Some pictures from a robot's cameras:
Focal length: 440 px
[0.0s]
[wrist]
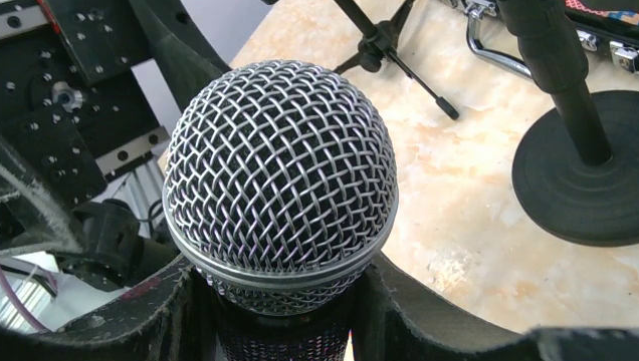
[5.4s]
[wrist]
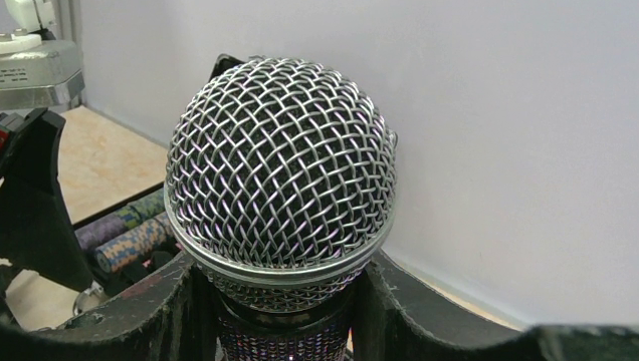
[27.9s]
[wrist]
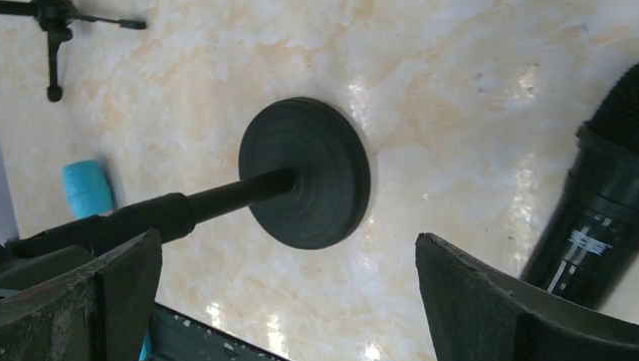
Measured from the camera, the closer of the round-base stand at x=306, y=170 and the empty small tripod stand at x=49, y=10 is the round-base stand.
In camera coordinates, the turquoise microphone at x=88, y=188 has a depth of 18.1 inches.
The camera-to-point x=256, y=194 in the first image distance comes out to 3.1 inches.
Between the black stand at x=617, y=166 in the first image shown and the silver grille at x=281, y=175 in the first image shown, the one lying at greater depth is the black stand.
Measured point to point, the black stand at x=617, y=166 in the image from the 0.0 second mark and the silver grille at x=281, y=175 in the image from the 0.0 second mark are 11.0 inches apart.
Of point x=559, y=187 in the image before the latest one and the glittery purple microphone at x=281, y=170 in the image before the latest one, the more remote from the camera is point x=559, y=187 in the image before the latest one.
